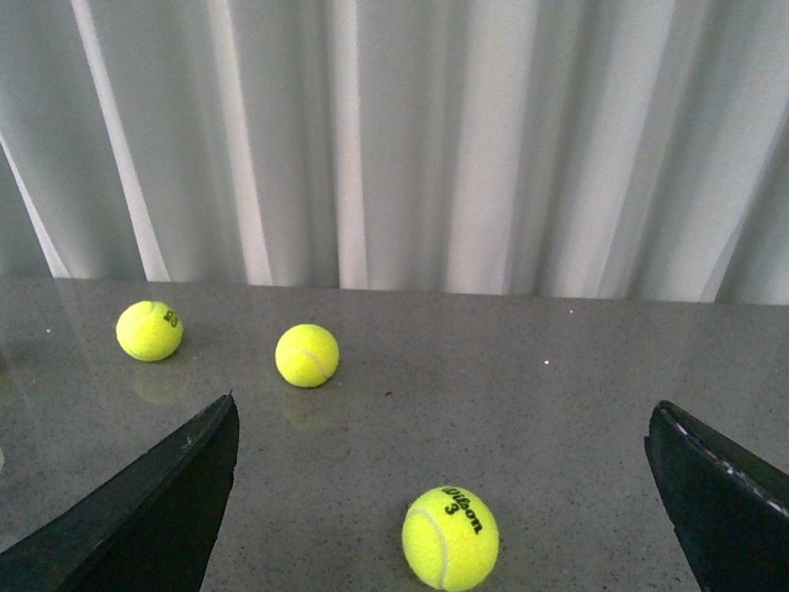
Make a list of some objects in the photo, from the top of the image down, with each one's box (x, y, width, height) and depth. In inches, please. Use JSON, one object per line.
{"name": "yellow tennis ball", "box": [116, 301, 68, 60], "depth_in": 21.4}
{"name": "yellow tennis ball", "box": [275, 324, 64, 63], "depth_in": 20.0}
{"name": "yellow tennis ball", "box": [402, 486, 97, 106], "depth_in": 12.6}

